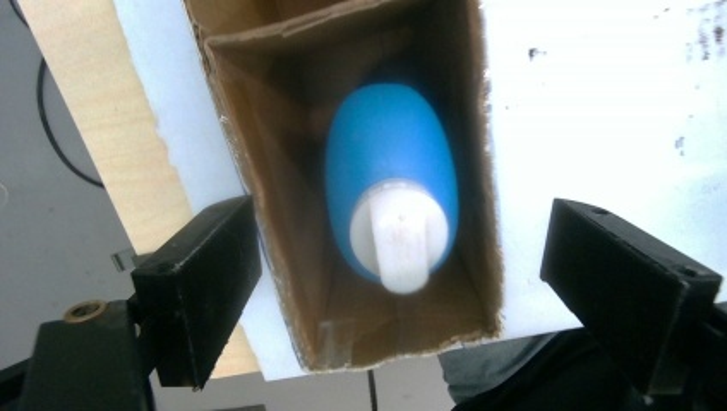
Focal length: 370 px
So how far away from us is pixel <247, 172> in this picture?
Looks like 149 mm.
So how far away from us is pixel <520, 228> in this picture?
Looks like 322 mm.
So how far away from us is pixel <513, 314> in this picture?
Looks like 347 mm.
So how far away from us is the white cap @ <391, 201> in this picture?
Looks like 116 mm.
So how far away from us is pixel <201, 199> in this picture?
Looks like 331 mm.
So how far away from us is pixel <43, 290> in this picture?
Looks like 1168 mm.
